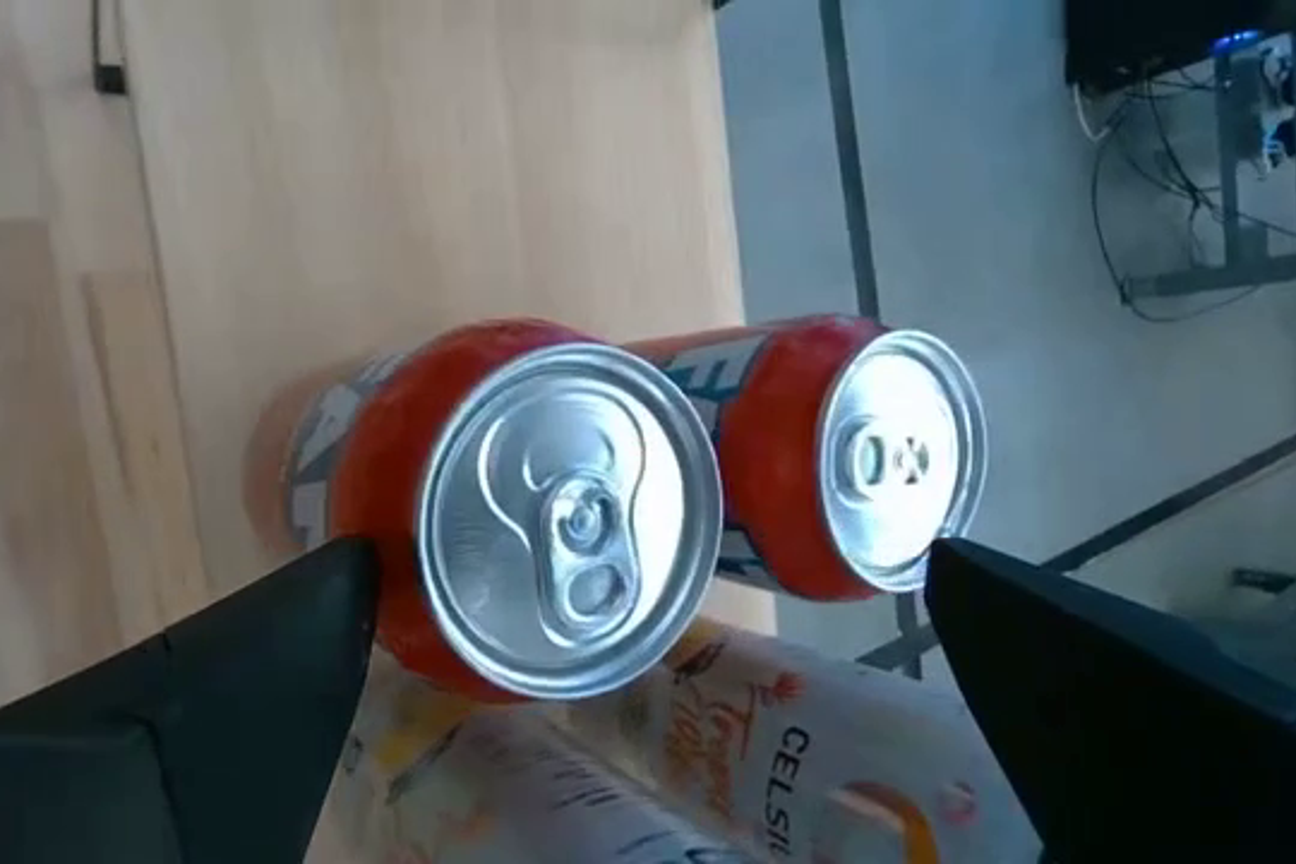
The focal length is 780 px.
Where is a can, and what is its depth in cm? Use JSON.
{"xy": [834, 397], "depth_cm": 15.0}
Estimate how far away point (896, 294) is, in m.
1.907
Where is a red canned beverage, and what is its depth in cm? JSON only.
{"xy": [507, 452], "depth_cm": 11.2}
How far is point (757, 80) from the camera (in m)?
1.653
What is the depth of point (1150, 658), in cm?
7.1
